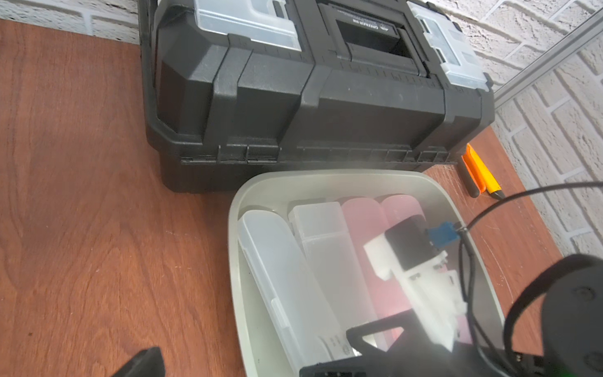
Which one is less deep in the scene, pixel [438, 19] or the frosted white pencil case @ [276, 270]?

The frosted white pencil case @ [276, 270].

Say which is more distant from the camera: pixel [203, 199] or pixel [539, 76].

Pixel [539, 76].

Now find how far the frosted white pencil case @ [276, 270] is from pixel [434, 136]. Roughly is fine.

Approx. 24 cm.

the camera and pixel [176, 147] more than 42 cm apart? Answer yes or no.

No.

